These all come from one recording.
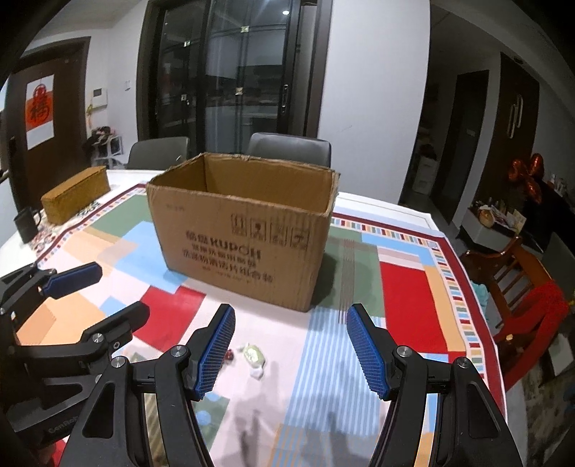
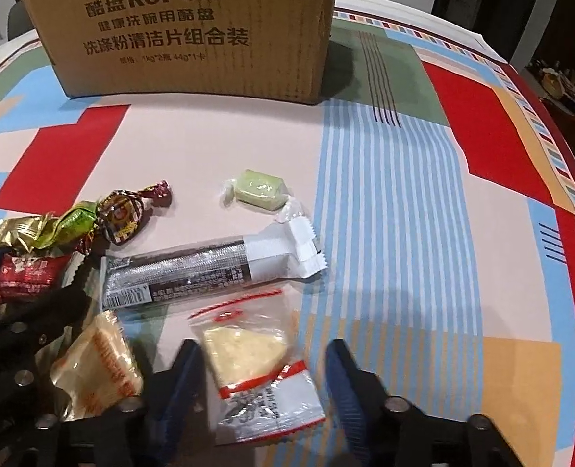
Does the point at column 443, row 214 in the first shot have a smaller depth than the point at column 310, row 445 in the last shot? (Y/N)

N

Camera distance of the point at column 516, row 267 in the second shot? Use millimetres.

150 mm

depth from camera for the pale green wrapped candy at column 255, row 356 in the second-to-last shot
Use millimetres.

223 mm

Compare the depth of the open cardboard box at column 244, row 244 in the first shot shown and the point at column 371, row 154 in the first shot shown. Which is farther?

The point at column 371, row 154 in the first shot shown

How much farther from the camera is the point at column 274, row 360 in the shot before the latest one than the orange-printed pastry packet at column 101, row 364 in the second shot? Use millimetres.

139 mm

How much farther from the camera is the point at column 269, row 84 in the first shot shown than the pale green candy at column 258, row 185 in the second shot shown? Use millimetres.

1003 mm

